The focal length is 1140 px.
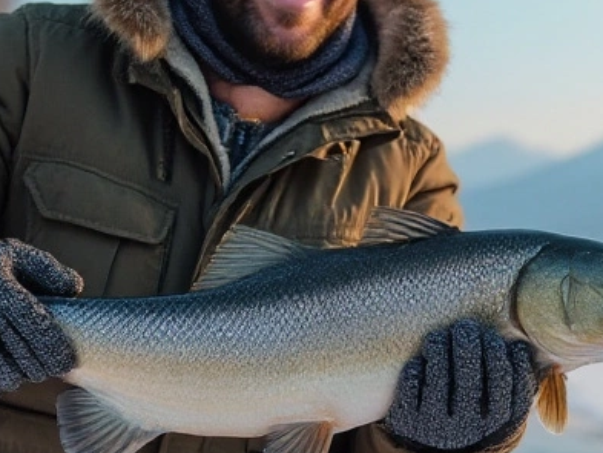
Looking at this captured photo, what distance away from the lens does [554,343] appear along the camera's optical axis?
8.70ft

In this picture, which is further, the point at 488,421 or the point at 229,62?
the point at 229,62

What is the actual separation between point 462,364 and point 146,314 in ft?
2.37

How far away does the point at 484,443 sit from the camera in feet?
8.89

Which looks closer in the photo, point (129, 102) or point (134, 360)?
point (134, 360)

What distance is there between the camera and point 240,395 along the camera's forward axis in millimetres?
2634

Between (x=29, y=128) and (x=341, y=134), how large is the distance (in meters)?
0.79

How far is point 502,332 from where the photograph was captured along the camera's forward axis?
2.67 meters

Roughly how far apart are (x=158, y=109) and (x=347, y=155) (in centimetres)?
52

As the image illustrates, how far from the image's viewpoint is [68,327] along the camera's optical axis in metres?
2.57

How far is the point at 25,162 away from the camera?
2.99 meters

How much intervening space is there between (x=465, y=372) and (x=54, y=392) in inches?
38.1

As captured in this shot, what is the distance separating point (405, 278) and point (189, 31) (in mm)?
996

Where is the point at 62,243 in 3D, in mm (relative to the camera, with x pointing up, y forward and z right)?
(-41, 2922, -587)

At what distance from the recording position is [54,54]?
307 centimetres

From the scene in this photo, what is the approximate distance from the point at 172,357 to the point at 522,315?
0.81 meters

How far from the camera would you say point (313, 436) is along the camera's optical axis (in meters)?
2.74

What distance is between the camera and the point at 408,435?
2.67m

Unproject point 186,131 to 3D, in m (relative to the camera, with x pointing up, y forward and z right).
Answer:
(0.24, 2.97, -0.29)

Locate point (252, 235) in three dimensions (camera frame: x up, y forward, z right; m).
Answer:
(-0.02, 2.74, -0.11)
